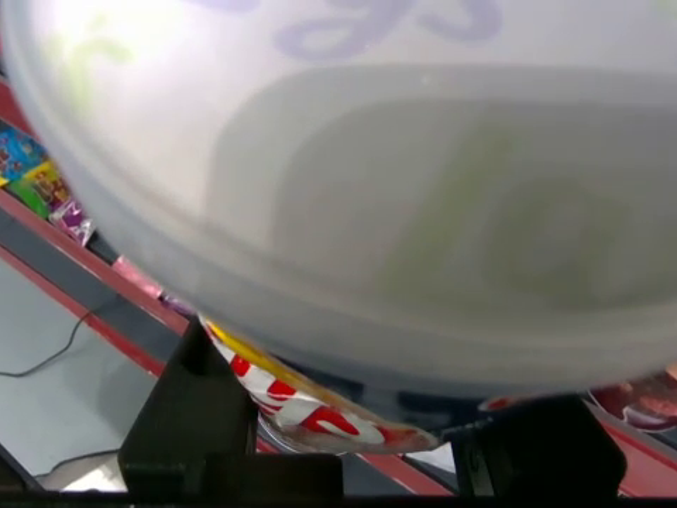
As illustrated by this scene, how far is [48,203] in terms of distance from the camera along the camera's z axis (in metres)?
0.843

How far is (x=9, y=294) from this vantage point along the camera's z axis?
1.248m

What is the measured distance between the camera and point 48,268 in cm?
119.6

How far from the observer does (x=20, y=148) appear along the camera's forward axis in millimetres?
880

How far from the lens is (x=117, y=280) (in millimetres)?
803

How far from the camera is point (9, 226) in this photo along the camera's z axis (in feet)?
4.112

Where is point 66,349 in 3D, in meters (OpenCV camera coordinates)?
(-0.724, 0.255, 1.195)

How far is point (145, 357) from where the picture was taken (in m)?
1.109

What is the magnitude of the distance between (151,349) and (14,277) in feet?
1.701

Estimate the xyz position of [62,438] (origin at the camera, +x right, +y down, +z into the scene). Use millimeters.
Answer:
(-687, 459, 1115)

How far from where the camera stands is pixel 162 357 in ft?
3.634

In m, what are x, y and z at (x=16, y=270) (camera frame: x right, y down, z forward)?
(-0.913, 0.047, 1.261)

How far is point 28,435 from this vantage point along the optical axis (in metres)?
1.110
